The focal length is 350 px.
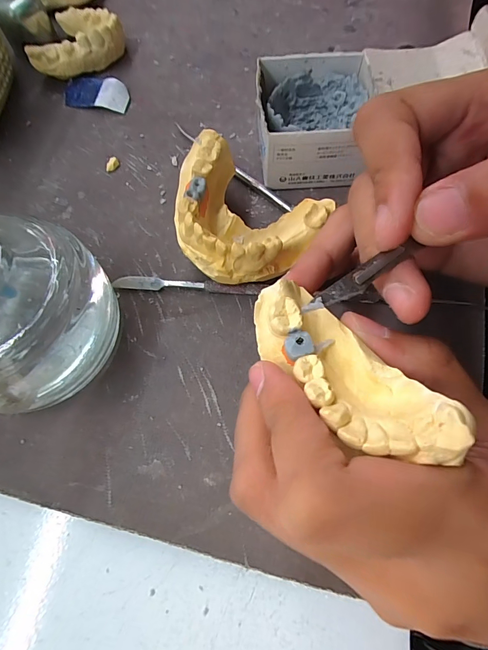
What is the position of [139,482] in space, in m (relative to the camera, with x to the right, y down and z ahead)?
(-0.040, 0.060, 0.137)

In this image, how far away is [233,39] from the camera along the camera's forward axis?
23.5cm

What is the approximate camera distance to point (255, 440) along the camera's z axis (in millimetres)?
92

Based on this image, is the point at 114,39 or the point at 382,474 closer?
the point at 382,474

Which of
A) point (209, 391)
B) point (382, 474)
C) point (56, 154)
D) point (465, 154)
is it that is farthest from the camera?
point (56, 154)

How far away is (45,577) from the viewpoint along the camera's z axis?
13.0 cm

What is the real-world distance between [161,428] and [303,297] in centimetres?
8.1

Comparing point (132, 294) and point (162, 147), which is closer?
point (132, 294)

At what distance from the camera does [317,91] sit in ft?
0.624

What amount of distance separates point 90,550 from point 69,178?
18.1 cm

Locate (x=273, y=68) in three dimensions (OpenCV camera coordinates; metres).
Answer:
(0.015, -0.132, 0.181)

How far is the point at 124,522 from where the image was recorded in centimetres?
12.9

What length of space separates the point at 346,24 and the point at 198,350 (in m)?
0.247

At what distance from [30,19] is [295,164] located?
201mm

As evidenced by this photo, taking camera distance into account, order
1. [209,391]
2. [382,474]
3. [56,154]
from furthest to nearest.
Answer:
[56,154], [209,391], [382,474]

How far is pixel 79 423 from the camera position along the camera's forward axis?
147mm

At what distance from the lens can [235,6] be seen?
25.1 centimetres

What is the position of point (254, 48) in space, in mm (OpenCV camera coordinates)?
(7, -184, 234)

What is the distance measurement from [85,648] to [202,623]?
4.0cm

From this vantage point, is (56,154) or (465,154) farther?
(56,154)

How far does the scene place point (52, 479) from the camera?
0.448ft

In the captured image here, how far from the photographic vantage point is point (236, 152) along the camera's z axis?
201 mm

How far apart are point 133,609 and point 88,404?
0.076m
